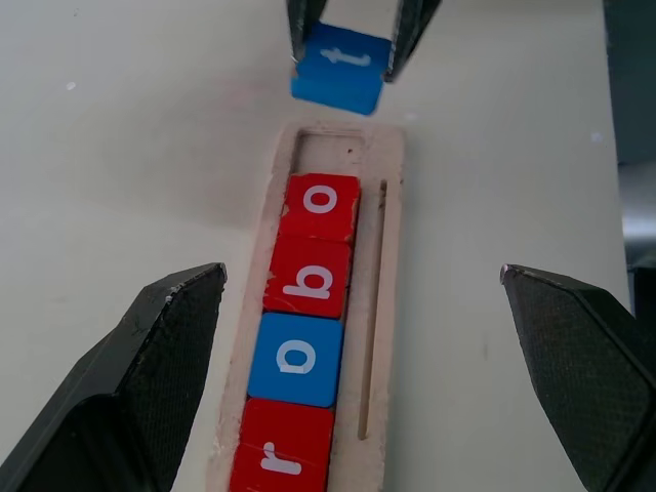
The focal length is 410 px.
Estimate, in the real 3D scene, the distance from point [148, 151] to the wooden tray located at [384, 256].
roughly 129 millimetres
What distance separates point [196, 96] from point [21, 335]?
roughly 138 millimetres
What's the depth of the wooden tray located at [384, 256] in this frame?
roughly 165 millimetres
